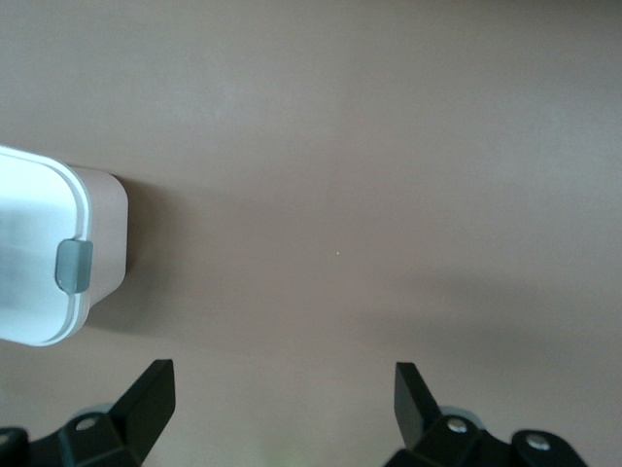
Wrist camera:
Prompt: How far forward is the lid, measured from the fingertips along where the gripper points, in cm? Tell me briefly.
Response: Something like 28.9 cm.

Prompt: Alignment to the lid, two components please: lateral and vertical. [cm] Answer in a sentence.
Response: Move the gripper 30.7 cm to the left and 1.1 cm up.

